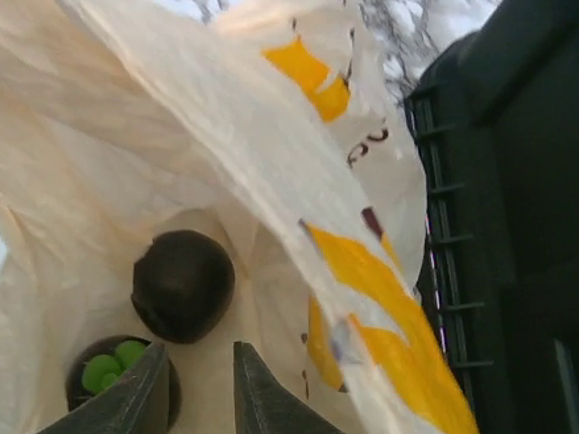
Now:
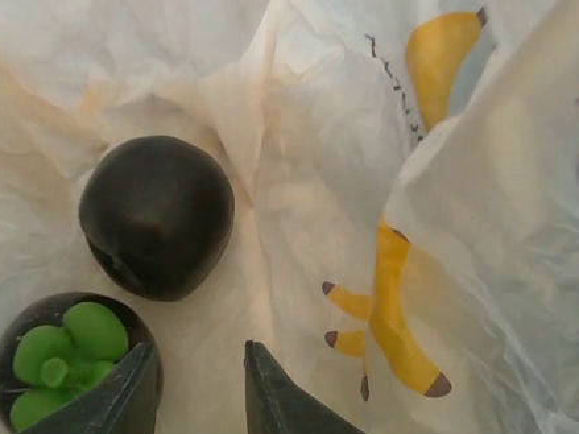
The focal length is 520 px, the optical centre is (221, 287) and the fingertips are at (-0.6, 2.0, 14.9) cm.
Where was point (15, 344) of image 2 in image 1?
[83, 367]
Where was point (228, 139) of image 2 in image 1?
[232, 232]
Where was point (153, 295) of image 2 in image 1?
[176, 338]
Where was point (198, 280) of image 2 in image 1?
[208, 328]
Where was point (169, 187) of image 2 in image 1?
[188, 263]
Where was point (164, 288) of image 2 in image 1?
[183, 333]
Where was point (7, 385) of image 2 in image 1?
[76, 394]
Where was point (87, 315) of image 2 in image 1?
[130, 349]
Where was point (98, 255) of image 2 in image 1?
[139, 311]
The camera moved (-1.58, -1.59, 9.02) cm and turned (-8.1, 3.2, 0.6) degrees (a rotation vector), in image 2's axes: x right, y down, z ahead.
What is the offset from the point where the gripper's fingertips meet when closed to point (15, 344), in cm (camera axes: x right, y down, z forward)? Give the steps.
In image 1: (83, 367)
Lens distortion: small
With the camera's turn undone = (83, 367) rotated by (8.1, -3.2, -0.6) degrees = (54, 295)
Shift in y = 295 - 344 = -49 px
Pixels from centre = 295 - 287 = 8 px
Depth = (focal length * move down - pixels from centre * move ahead) / shift = (520 * (-1.59) - 8 * 9.02) / (-49) = (-826.8 - 72.16) / (-49) = -898.96 / (-49) = 18.3 cm
Right of the camera = (x - centre x) * depth / focal length = (15 - 221) * 18.3 / 520 = -7.2 cm
Down from the camera = (y - centre y) * depth / focal length = (344 - 287) * 18.3 / 520 = 2.0 cm
Offset = (right, down, depth) - fingertips = (-7.2, 2.0, 18.3) - (-0.6, 2.0, 14.9) = (-6.6, 0.0, 3.4) cm
Would closing now pinch that exact spot? no
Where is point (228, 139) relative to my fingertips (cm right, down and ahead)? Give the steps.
In image 1: (232, 232)
Lens distortion: small
With the camera's turn undone = (232, 232) rotated by (8.1, -3.2, -0.6) degrees = (202, 156)
Shift in x = 202 - 228 = -26 px
Pixels from centre = 202 - 221 = -19 px
Depth = (focal length * move right - pixels from centre * move ahead) / shift = (520 * (-1.58) - (-19) * 9.02) / (-26) = (-821.6 - (-171.38)) / (-26) = -650.22 / (-26) = 25.0 cm
Right of the camera = (x - centre x) * depth / focal length = (228 - 221) * 25.0 / 520 = 0.3 cm
Down from the camera = (y - centre y) * depth / focal length = (139 - 287) * 25.0 / 520 = -7.1 cm
Offset = (right, down, depth) - fingertips = (0.3, -7.1, 25.0) - (-0.6, 2.0, 14.9) = (0.9, -9.1, 10.1) cm
Would closing now pinch that exact spot? no
